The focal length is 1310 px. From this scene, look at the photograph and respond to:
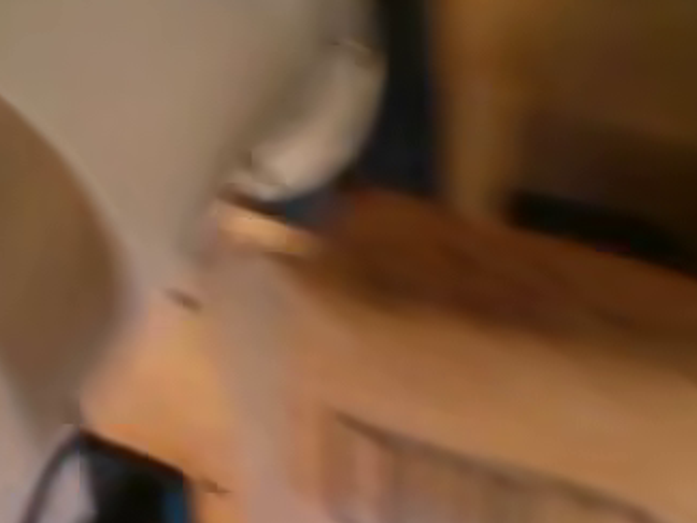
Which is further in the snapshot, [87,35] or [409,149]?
[409,149]

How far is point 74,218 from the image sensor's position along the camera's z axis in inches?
9.66

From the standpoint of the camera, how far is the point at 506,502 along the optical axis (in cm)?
31.9

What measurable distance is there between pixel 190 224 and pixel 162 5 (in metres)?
0.047

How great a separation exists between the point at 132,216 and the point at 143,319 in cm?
2.4

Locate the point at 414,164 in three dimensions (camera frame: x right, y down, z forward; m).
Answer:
(0.018, -0.027, 0.368)

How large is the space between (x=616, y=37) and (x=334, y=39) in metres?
0.069

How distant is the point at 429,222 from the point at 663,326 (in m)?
0.057

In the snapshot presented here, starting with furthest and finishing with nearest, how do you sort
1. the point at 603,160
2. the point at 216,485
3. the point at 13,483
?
the point at 216,485, the point at 603,160, the point at 13,483

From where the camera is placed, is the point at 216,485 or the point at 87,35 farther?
the point at 216,485

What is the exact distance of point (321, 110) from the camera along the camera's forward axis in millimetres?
347

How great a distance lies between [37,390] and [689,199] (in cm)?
18.6

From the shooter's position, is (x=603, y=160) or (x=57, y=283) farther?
(x=603, y=160)

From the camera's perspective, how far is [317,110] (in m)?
0.342

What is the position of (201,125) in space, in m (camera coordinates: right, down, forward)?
(-0.031, -0.029, 0.280)

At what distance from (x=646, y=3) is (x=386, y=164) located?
0.087 m

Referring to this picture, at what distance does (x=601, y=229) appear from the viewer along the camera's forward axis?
36.1 cm

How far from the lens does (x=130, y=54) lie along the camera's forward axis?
0.881ft

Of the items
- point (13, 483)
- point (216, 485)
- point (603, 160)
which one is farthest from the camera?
point (216, 485)

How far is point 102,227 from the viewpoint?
0.823 feet

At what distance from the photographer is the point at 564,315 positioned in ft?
0.908

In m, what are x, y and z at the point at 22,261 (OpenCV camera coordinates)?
(-0.059, 0.000, 0.233)

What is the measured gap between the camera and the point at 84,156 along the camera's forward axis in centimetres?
25.1
